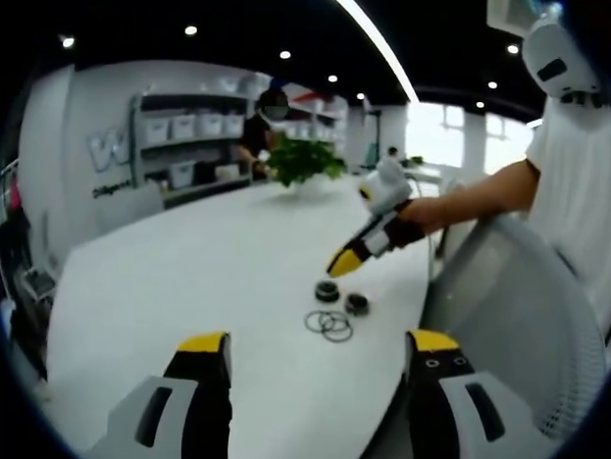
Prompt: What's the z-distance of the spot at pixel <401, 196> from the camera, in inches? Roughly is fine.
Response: Roughly 11 inches from the viewpoint.

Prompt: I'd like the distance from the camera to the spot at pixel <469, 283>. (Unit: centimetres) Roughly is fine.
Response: About 25 centimetres from the camera.

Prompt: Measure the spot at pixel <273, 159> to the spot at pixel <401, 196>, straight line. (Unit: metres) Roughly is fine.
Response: Approximately 0.74 metres.

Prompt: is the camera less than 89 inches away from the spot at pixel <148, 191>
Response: Yep.

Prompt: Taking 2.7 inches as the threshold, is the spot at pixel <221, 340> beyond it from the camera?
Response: Yep.

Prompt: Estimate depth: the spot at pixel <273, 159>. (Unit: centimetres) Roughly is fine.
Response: 91 centimetres.

